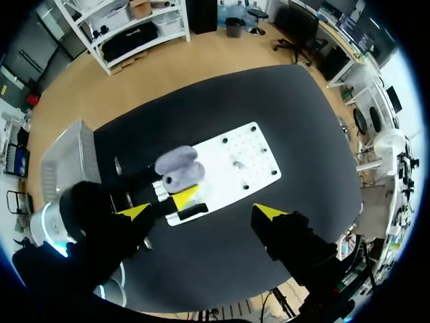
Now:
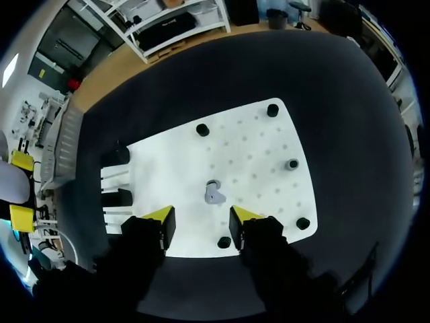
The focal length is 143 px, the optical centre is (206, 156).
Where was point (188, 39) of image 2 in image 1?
[150, 49]
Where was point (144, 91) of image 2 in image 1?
[171, 116]
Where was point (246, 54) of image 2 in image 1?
[234, 94]
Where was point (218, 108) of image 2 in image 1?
[227, 129]
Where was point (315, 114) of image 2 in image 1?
[271, 127]
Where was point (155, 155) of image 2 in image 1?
[200, 156]
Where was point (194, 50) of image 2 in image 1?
[200, 87]
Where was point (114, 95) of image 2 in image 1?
[136, 117]
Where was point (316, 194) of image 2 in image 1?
[276, 161]
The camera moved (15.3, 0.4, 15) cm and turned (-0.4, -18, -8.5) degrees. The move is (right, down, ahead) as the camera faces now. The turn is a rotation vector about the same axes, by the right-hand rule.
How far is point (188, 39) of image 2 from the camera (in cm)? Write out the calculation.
Same point in image 1: (150, 49)
Lens distortion: too large to triangulate
Depth ≈ 136.7 cm
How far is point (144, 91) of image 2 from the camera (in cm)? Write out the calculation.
Same point in image 1: (171, 116)
Lens distortion: too large to triangulate
Depth ≈ 22.3 cm
